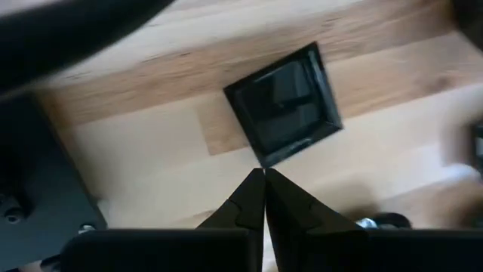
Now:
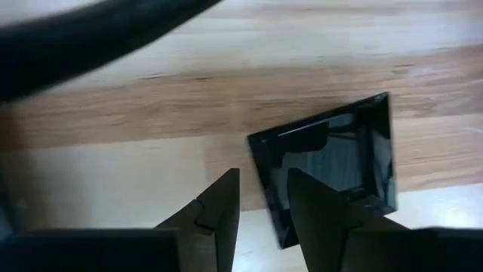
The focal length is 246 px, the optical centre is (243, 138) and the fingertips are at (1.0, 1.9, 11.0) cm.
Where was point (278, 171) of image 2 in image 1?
[252, 115]
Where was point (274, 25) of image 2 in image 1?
[230, 6]
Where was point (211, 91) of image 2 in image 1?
[193, 62]
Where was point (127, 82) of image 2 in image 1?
[132, 66]
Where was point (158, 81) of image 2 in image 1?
[154, 62]
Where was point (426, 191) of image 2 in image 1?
[368, 114]
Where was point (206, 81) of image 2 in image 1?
[188, 56]
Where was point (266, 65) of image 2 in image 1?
[229, 36]
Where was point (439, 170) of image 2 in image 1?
[375, 96]
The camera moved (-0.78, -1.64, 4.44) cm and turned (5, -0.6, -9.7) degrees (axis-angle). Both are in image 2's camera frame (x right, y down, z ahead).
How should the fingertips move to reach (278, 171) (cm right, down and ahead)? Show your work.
Match in image 1: (252, 115)
Lens distortion: small
Without the rotation = (252, 115) rotated by (-5, 0.6, 9.7) degrees = (256, 138)
Disparity in y = 138 - 171 = -33 px
Pixels from centre = 138 - 138 = 0 px
Depth = (focal length * move down - pixels from centre * move ahead) / disparity = (246 * (-1.64) - 0 * 4.44) / (-33) = (-403.44 - 0) / (-33) = -403.44 / (-33) = 12.2 cm
Right of the camera = (x - centre x) * depth / focal length = (278 - 243) * 12.2 / 246 = 1.7 cm
Down from the camera = (y - centre y) * depth / focal length = (171 - 138) * 12.2 / 246 = 1.6 cm
Offset = (right, down, depth) - fingertips = (1.7, 1.6, 12.2) - (1.0, 1.9, 11.0) = (0.7, -0.3, 1.2) cm
Would closing now pinch that exact spot? maybe
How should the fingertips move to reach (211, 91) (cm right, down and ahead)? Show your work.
Match in image 1: (193, 62)
Lens distortion: small
Without the rotation = (193, 62) rotated by (-5, 0.6, 9.7) degrees = (208, 78)
Disparity in y = 78 - 91 = -13 px
Pixels from centre = 78 - 138 = -60 px
Depth = (focal length * move down - pixels from centre * move ahead) / disparity = (246 * (-1.64) - (-60) * 4.44) / (-13) = (-403.44 - (-266.4)) / (-13) = -137.04 / (-13) = 10.5 cm
Right of the camera = (x - centre x) * depth / focal length = (211 - 243) * 10.5 / 246 = -1.4 cm
Down from the camera = (y - centre y) * depth / focal length = (91 - 138) * 10.5 / 246 = -2.0 cm
Offset = (right, down, depth) - fingertips = (-1.4, -2.0, 10.5) - (1.0, 1.9, 11.0) = (-2.4, -3.9, -0.5) cm
Would closing now pinch that exact spot? no
